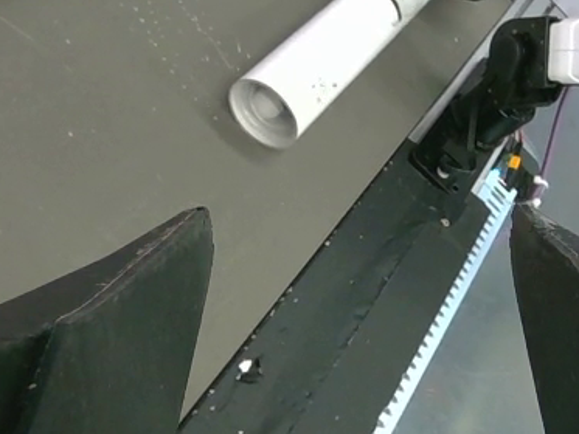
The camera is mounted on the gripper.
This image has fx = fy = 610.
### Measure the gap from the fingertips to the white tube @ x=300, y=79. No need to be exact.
approx. 34 cm

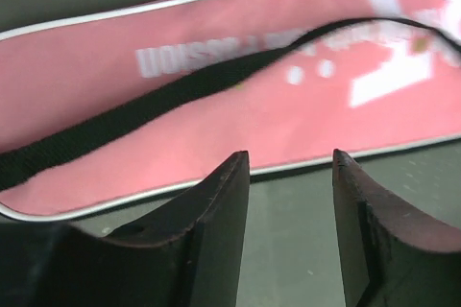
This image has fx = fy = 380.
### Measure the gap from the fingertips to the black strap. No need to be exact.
approx. 14 cm

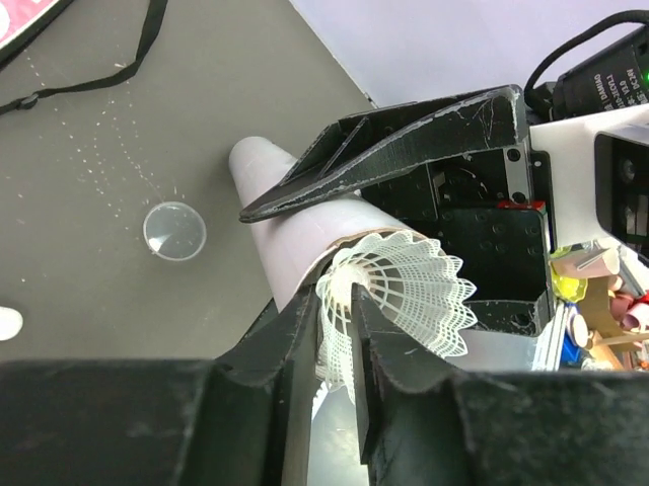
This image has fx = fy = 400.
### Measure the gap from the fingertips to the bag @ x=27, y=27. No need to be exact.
approx. 45 cm

